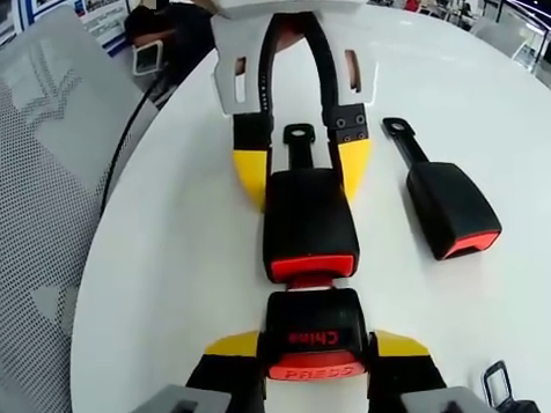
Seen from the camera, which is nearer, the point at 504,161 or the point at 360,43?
the point at 360,43

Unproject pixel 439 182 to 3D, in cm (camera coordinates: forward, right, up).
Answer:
(14.1, 11.0, 1.9)

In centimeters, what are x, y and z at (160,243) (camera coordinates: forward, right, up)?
(16.7, -8.6, -2.5)

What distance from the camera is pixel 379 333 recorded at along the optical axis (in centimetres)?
9.4

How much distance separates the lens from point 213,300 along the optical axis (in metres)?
0.137

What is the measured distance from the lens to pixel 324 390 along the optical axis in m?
0.099

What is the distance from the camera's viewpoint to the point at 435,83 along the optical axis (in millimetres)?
284

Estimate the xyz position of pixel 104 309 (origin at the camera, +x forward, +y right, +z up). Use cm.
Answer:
(13.8, -13.1, -7.0)

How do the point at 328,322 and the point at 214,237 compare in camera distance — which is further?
the point at 214,237

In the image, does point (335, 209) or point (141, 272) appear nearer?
point (335, 209)

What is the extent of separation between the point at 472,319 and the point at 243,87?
20.1cm

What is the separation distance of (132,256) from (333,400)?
0.549ft

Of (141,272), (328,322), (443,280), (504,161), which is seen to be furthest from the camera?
(504,161)

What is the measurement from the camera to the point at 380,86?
0.273 meters

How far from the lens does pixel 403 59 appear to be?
1.126 ft

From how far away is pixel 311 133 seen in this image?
0.210 metres

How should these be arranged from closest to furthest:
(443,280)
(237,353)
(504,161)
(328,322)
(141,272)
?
(237,353)
(328,322)
(443,280)
(141,272)
(504,161)

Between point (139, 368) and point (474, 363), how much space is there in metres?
0.210

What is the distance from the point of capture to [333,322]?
4.11 inches

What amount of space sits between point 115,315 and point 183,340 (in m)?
0.062

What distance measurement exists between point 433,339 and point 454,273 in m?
0.049

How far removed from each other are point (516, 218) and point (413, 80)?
0.814 ft

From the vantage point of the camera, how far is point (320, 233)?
12.5cm
